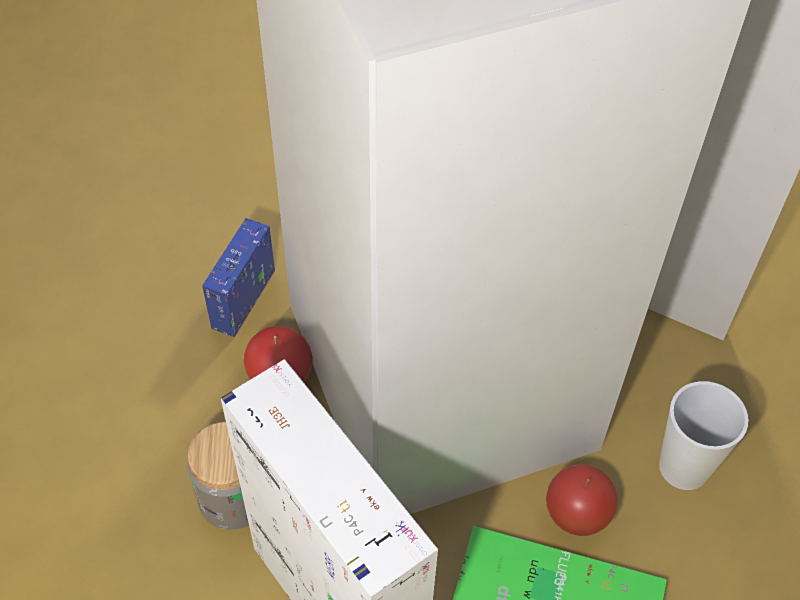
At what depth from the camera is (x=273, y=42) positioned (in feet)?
2.772

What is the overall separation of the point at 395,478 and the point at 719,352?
1.240ft

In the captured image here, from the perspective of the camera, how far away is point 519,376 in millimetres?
924

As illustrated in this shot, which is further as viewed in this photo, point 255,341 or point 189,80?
point 189,80

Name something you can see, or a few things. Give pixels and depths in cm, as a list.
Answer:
- box (320, 500): 77.8 cm

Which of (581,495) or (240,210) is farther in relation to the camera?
(240,210)

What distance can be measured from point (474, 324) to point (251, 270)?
14.73 inches

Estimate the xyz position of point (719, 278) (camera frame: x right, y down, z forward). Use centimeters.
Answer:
(30.0, -2.0, 110.5)

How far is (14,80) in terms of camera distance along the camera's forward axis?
1.365m

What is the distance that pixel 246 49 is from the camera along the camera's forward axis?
139.9cm

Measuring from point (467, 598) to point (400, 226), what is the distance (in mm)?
425

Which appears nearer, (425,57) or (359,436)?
(425,57)

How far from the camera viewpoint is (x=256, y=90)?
1362 millimetres

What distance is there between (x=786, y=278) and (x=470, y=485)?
418mm

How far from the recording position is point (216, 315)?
1.148 meters

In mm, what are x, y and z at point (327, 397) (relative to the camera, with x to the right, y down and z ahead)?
(-69, 93, 1118)

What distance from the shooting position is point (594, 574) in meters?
1.019

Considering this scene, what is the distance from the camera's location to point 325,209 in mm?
835
